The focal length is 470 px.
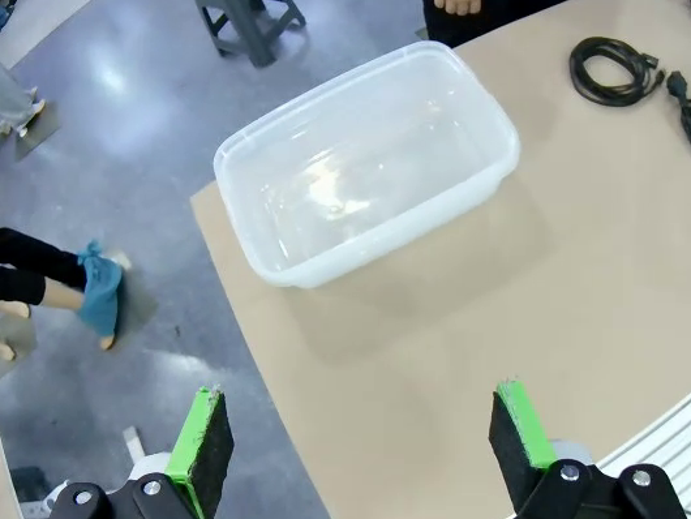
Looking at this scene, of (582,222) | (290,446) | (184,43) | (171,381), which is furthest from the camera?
(184,43)

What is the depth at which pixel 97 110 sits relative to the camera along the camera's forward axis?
7.022 ft

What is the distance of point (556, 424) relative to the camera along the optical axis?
0.490 m

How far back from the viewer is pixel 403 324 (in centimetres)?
56.9

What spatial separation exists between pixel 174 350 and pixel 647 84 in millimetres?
1608

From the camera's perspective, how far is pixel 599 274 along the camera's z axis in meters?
0.531

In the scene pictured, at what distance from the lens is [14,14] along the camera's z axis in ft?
9.815

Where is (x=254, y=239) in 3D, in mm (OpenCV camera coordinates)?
(-109, -25, 564)

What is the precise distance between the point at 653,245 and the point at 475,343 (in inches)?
10.76

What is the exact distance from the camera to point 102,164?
6.550 feet

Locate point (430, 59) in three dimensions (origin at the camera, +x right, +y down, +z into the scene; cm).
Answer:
(10.6, -25.3, 55.4)

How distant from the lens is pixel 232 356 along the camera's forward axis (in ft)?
5.109

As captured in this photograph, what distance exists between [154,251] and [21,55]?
2343 mm

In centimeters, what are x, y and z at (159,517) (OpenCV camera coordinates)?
(-3.8, 5.2, 8.1)

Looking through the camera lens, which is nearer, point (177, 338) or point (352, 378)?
point (352, 378)

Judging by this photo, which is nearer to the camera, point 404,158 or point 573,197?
point 573,197

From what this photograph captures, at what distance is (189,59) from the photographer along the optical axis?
2.073 metres

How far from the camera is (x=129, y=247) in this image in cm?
180.5

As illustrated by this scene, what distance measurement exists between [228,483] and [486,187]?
1347mm

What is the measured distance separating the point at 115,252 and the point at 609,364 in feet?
6.044

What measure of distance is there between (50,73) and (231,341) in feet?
7.305

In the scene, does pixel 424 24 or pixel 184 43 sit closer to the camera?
pixel 424 24

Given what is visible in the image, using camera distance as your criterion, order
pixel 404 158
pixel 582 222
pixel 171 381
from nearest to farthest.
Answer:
pixel 582 222 → pixel 404 158 → pixel 171 381
